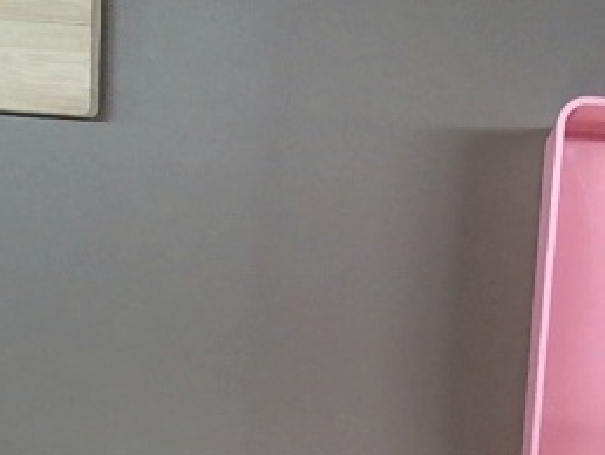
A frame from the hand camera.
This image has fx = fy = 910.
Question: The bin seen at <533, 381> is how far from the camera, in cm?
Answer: Somewhere near 53 centimetres.

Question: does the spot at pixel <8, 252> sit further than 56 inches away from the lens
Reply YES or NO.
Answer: NO

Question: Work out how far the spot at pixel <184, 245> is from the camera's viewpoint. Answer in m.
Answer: Approximately 0.60 metres.

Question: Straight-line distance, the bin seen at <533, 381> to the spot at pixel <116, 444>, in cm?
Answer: Looks like 28 centimetres.

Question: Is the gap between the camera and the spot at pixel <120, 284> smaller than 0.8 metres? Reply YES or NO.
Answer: YES

